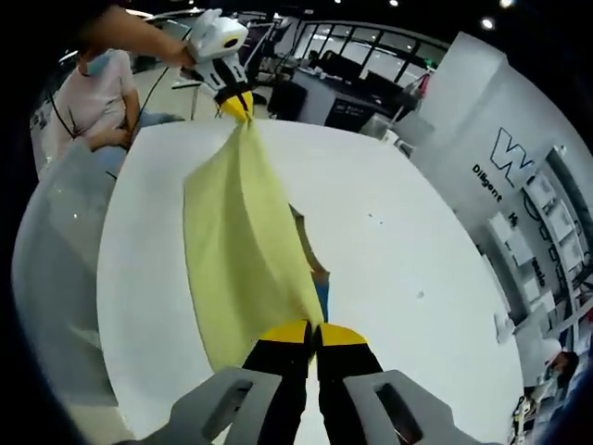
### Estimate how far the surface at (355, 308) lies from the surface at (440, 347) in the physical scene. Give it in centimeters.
24.7 centimeters

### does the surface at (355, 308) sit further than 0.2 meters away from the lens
yep

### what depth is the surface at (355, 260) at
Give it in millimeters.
366 millimeters

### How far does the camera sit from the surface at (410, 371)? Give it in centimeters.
25.4 centimeters

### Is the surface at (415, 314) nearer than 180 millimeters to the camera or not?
nope

